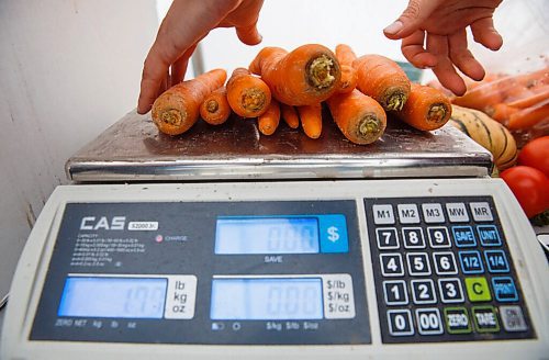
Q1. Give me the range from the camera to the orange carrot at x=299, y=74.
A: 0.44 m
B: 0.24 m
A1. A

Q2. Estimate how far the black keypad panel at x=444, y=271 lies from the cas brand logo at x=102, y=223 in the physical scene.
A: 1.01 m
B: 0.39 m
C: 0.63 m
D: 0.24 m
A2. D

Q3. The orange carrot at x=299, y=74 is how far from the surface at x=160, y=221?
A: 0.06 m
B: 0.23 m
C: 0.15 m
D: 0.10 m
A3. C

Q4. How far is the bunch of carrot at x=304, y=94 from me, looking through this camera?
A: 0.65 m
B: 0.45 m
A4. B

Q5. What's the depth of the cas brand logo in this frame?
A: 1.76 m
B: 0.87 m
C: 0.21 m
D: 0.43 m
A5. D

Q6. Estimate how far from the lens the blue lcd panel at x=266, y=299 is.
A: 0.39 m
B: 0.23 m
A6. A

